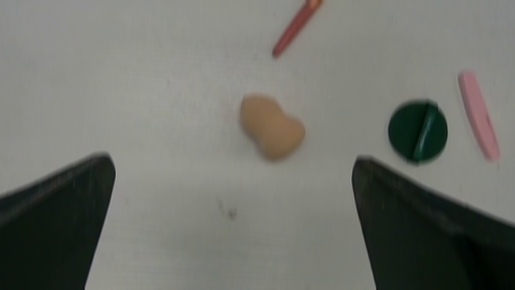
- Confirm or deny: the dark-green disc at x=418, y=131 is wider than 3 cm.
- yes
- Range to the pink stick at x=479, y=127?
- approx. 34.3 cm
